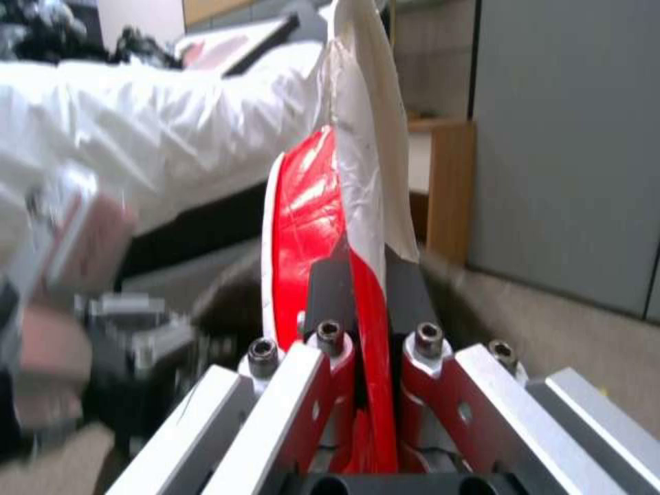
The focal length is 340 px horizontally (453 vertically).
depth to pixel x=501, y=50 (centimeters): 112
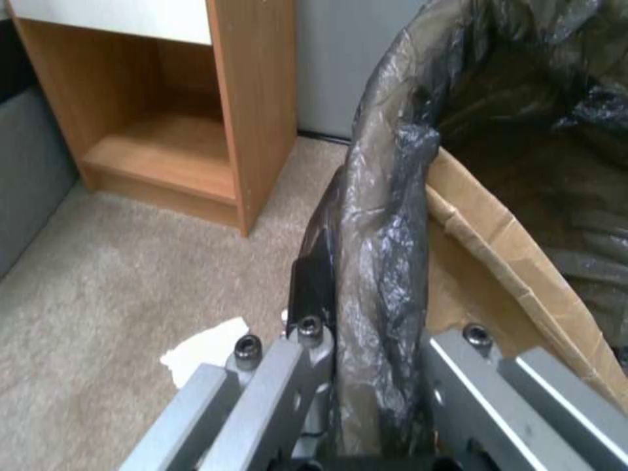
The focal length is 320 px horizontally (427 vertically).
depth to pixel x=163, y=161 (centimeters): 67
